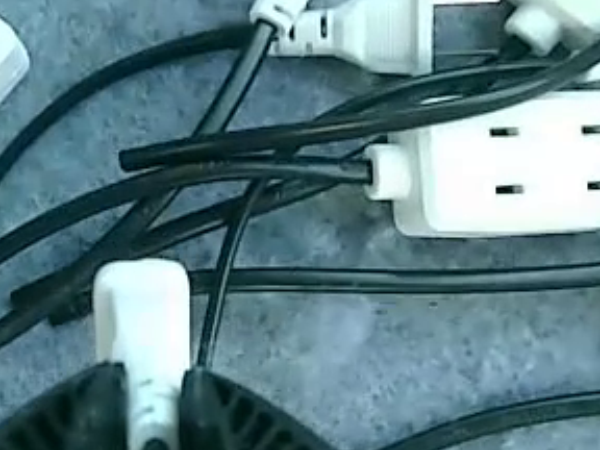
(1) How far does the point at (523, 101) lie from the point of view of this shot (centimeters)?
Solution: 19.7cm
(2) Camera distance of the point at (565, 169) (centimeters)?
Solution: 20.2cm
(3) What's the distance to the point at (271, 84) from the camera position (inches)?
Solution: 8.6in
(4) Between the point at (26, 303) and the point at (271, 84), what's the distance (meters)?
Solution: 0.075m
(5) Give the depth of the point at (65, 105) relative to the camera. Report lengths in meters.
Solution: 0.210m
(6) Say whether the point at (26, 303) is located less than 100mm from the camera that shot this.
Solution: No
